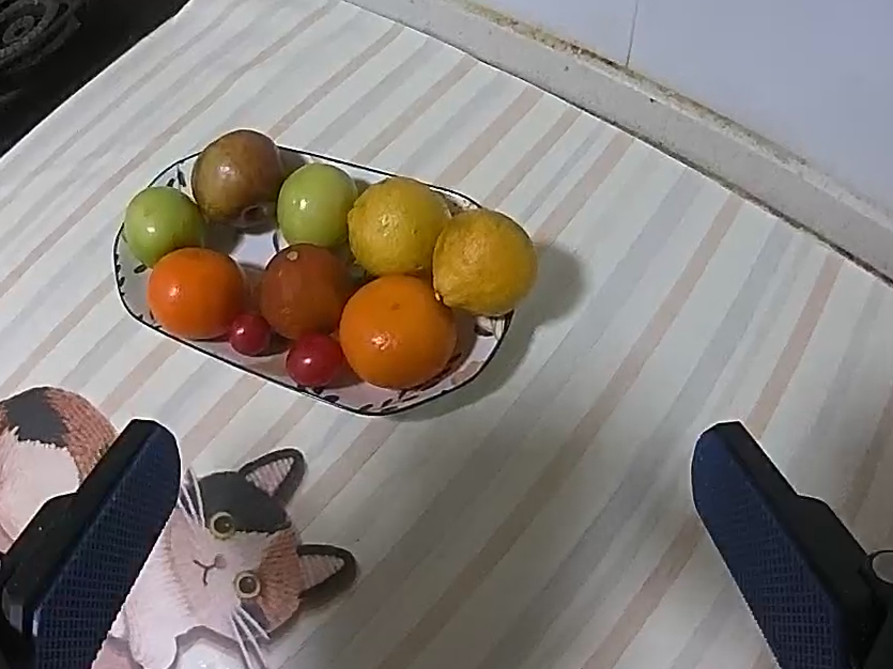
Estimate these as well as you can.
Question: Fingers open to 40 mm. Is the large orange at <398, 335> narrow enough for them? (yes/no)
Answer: no

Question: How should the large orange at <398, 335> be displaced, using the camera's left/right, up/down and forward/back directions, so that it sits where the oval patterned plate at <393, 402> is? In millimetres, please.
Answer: left: 4 mm, down: 40 mm and forward: 12 mm

